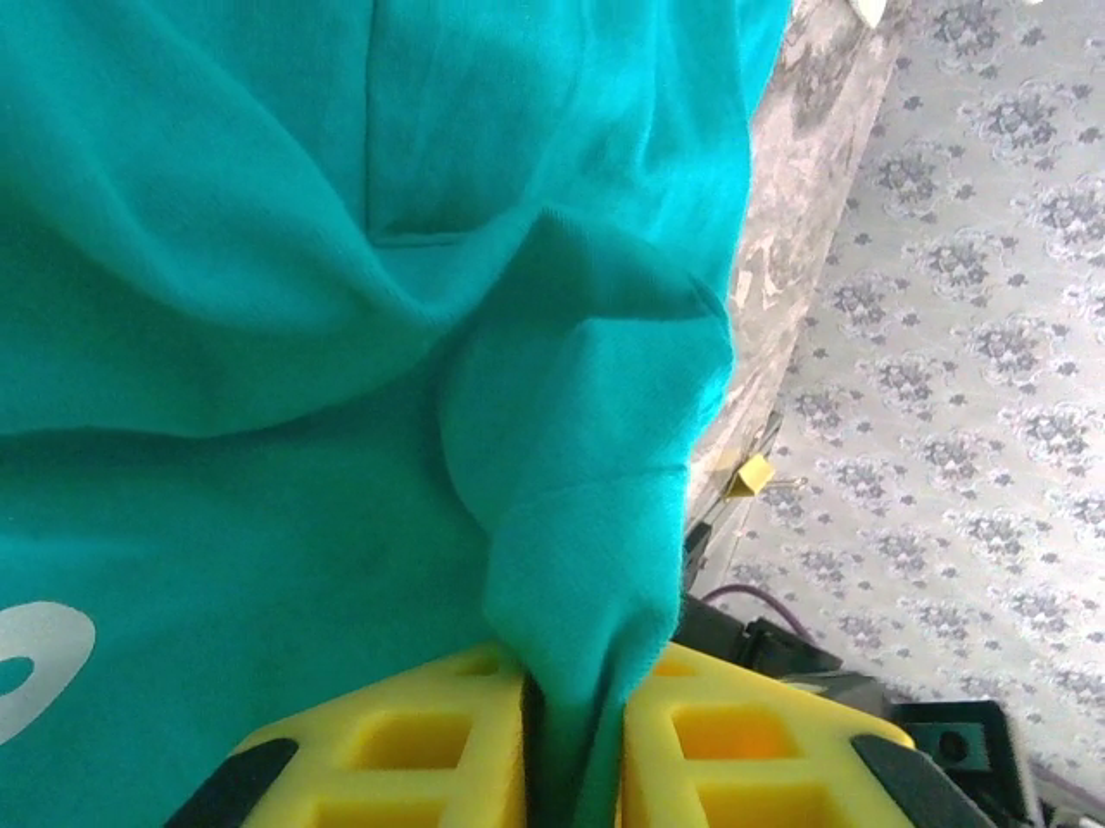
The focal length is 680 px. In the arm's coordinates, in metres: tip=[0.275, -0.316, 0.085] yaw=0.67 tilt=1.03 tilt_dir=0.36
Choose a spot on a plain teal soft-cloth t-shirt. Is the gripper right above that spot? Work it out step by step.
Plain teal soft-cloth t-shirt: at (366, 349)
Where the gripper would land: (337, 531)
Error right in the image ~ 0.010 m
Error up in the image ~ 0.033 m
Image right, in the arm's axes = (cos(yaw), sin(yaw)) = (cos(0.67), sin(0.67)) = (0.784, 0.621)
Image up, in the arm's axes = (-sin(yaw), cos(yaw)) = (-0.621, 0.784)
Move = error right * image right + error up * image up = 0.010 * (0.784, 0.621) + 0.033 * (-0.621, 0.784) = (-0.013, 0.032) m
Target = tip + move = (0.275, -0.316) + (-0.013, 0.032) = (0.262, -0.284) m
Distance to move = sqrt((-0.013)**2 + 0.032**2) = 0.035 m
Lined up (within 0.02 m)? 0.035 >= 0.02, so no
